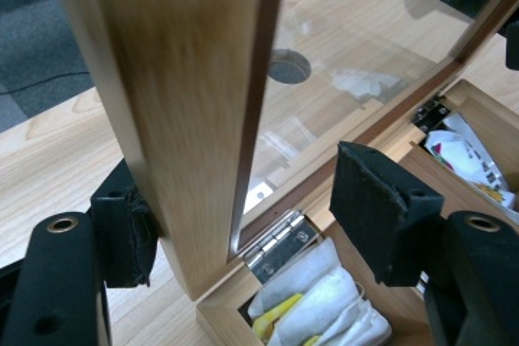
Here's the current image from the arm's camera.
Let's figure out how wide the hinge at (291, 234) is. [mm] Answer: 17 millimetres
